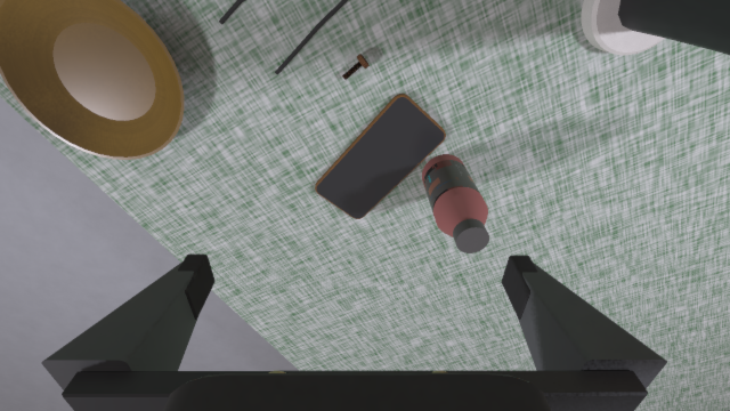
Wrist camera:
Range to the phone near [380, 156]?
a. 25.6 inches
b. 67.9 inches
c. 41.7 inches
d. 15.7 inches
d
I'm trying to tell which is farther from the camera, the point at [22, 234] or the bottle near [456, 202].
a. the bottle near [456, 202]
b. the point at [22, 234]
b
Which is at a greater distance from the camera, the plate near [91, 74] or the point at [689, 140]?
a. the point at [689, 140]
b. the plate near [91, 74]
a
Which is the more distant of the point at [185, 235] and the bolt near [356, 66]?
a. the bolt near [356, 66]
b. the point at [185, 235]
b
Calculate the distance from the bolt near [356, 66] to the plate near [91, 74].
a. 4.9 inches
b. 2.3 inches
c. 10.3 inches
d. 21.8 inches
c
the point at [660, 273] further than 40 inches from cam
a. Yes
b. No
b
